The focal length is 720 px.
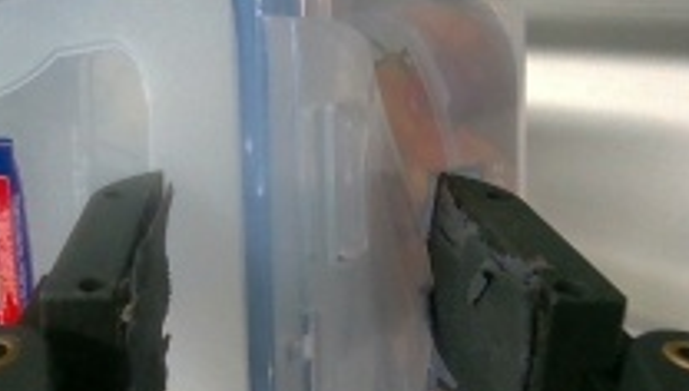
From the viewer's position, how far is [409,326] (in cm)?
10.1

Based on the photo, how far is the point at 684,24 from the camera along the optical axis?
0.754 ft

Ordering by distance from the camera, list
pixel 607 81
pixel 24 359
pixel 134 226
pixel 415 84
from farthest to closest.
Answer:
pixel 607 81, pixel 415 84, pixel 134 226, pixel 24 359

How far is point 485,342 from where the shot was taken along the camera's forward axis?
87 mm

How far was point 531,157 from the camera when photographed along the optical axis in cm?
22.9

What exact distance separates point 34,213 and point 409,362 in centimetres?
10.5

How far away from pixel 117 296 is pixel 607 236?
0.524ft

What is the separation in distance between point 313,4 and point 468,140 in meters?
0.044

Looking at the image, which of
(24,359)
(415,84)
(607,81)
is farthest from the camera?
(607,81)

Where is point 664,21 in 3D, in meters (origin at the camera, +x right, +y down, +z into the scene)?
(0.094, -0.052, 0.234)

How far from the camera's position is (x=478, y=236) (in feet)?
0.294

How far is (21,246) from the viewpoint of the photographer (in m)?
0.172

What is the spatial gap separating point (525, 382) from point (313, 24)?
4.5 centimetres

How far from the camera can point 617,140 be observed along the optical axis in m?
0.217

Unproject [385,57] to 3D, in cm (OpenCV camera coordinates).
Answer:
(0.5, -1.9, 10.2)

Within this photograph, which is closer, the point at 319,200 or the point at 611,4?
the point at 319,200

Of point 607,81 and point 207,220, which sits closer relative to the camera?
point 207,220

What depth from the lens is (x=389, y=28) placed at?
0.104 m

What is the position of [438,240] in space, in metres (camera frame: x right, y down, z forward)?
(0.012, 0.006, 0.101)

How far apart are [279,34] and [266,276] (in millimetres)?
28

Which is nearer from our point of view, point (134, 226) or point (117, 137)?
point (134, 226)

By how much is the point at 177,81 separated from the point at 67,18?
4.7 cm

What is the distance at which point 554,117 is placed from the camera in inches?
9.15
